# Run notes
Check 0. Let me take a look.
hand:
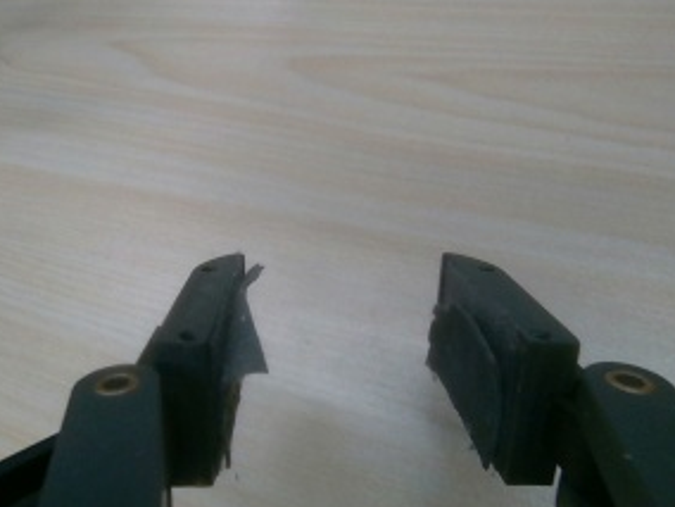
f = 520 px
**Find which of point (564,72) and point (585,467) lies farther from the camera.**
point (564,72)

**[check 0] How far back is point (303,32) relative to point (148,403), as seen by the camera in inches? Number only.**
5.4

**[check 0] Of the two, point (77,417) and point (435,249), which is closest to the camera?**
point (77,417)

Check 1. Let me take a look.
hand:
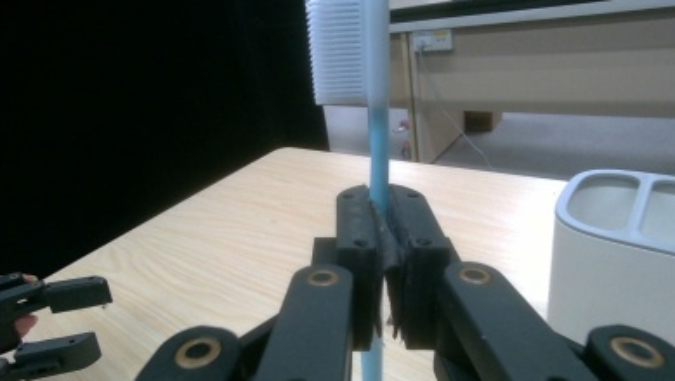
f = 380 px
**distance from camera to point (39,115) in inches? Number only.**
37.6

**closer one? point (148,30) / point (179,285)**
point (179,285)

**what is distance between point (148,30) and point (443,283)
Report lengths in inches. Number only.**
52.9

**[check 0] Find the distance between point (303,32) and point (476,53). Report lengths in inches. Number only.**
2.6

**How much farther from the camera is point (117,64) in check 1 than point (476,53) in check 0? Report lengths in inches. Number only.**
36.2

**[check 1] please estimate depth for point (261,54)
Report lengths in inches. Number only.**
57.4

